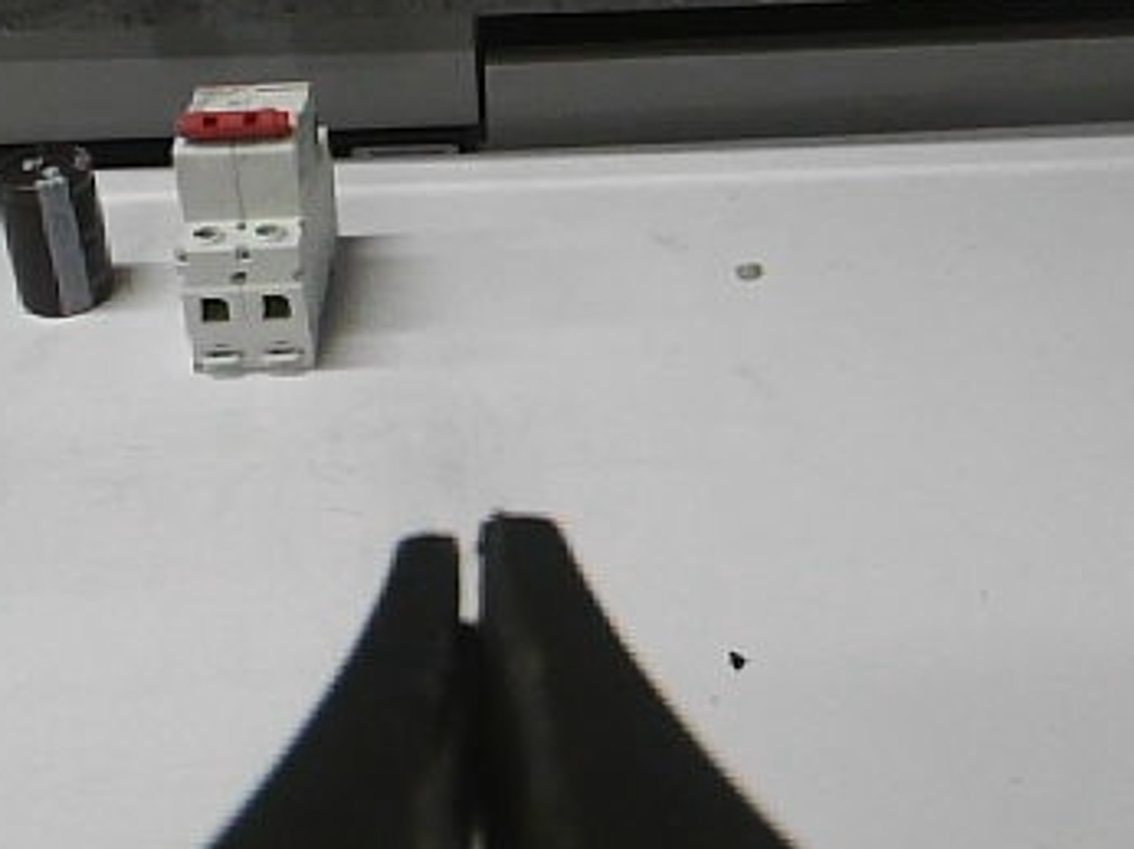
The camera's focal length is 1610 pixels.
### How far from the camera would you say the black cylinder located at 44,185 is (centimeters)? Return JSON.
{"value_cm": 47.9}

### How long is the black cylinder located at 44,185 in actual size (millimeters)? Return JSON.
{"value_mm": 52}

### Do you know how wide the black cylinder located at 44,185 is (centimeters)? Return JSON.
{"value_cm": 2.8}

